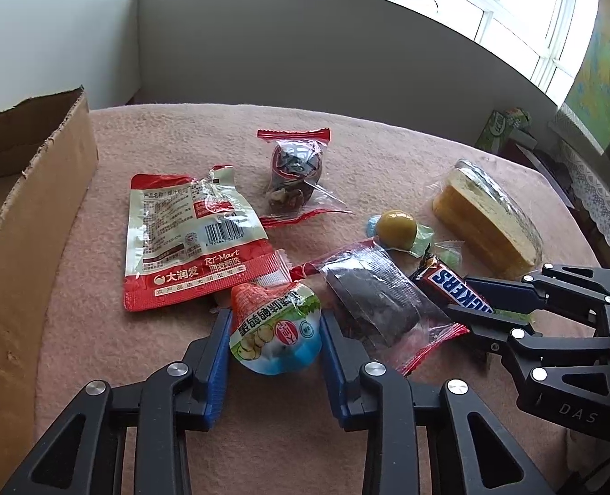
farther from camera: the yellow ball candy @ x=395, y=228 than the red-and-white RT-Mart pouch @ x=186, y=233?
[A] No
[B] Yes
[B]

Depth ordering question: point x=171, y=163 in front of point x=152, y=213 relative to the camera?
[A] Yes
[B] No
[B]

Report the depth value at the small round snack pack @ x=274, y=329.
[A] 40.5 centimetres
[B] 10.5 centimetres
[C] 20.6 centimetres
[D] 5.3 centimetres
[B]

I need to know: is point x=434, y=267 nearer the camera than point x=252, y=146 is?
[A] No
[B] Yes
[B]

Please determine how far apart the small round snack pack @ x=274, y=329 and point x=140, y=77 are.
[A] 48.0 centimetres
[B] 75.7 centimetres
[B]

Check the photo: how much farther is point x=376, y=99 than point x=72, y=201?
[A] 106.2 centimetres
[B] 31.7 centimetres
[C] 17.3 centimetres
[D] 58.0 centimetres
[D]

